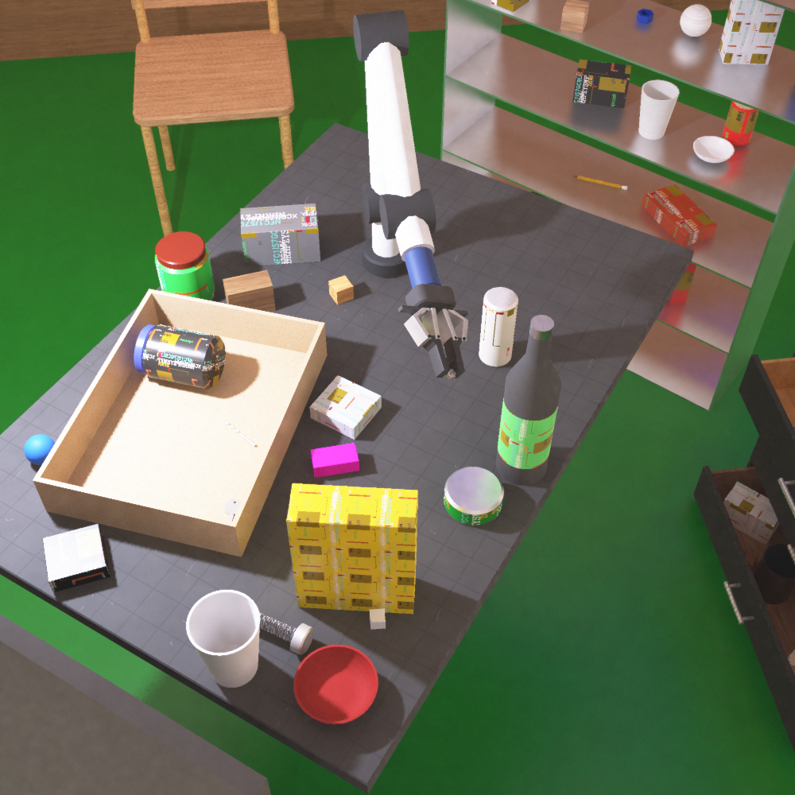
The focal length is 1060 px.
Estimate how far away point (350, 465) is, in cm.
156.3
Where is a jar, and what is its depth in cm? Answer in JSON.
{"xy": [180, 355], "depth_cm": 162.3}
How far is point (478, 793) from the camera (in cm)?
212.9
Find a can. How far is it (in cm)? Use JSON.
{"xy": [498, 326], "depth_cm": 164.1}
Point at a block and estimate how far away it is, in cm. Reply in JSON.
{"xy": [377, 618], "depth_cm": 139.4}
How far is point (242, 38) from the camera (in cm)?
312.5
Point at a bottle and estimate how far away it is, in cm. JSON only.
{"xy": [529, 409], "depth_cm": 143.1}
